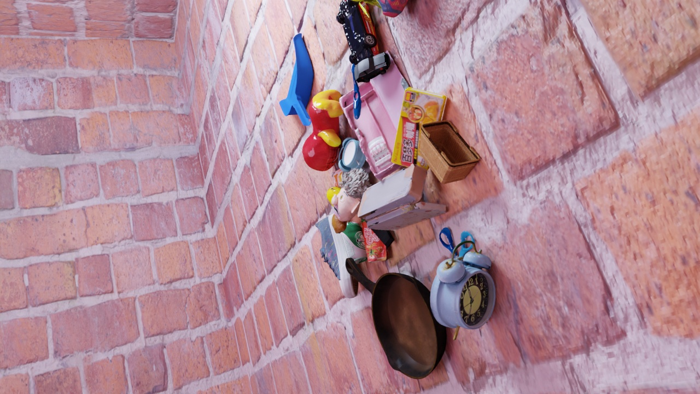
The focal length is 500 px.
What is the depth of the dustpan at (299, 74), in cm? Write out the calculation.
Edges: (299, 33), (295, 114)
Physical size ≈ 24.2 cm
Apparent size = √((299 − 295)² + (114 − 33)²) = 81 px
Depth = focal length × physical size / apparent size = 500 × 24.2 / 81 = 149.4 cm
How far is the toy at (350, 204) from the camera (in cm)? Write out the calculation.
Edges: (340, 171), (340, 233)
Physical size ≈ 14.9 cm
Apparent size = 233 − 171 = 62 px
Depth = focal length × physical size / apparent size = 500 × 14.9 / 62 = 120.2 cm
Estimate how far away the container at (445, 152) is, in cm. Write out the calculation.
Edges: (422, 124), (464, 178)
Physical size ≈ 12.3 cm
Apparent size = √((464 − 422)² + (178 − 124)²) = 68 px
Depth = focal length × physical size / apparent size = 500 × 12.3 / 68 = 90.4 cm
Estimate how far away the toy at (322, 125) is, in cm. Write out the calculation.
Edges: (329, 89), (318, 171)
Physical size ≈ 21.5 cm
Apparent size = √((329 − 318)² + (171 − 89)²) = 83 px
Depth = focal length × physical size / apparent size = 500 × 21.5 / 83 = 129.5 cm
